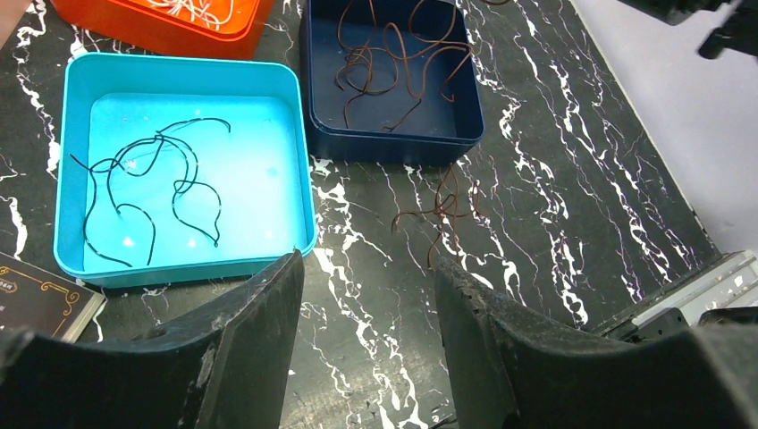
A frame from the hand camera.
To set a cup down as far from the book at column 51, row 306 as possible, which side of the image should it go on, right or left?
Answer: right
Bucketing x into two bins where bin 0 is the right half, which does the part of the orange tray at column 138, row 22 fall in, column 1 or column 0?
Answer: column 1
Would swinging the camera right bring the orange tray at column 138, row 22 closer to the middle of the image?
Answer: no
